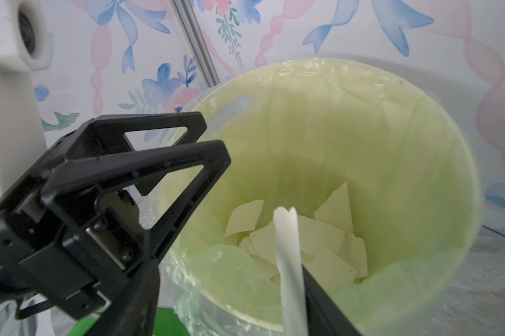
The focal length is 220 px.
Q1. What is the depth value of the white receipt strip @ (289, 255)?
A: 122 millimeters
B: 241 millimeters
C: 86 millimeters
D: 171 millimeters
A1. C

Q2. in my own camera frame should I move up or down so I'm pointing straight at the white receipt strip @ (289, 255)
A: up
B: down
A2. A

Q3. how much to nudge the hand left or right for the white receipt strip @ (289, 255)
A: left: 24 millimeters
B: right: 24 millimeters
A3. B

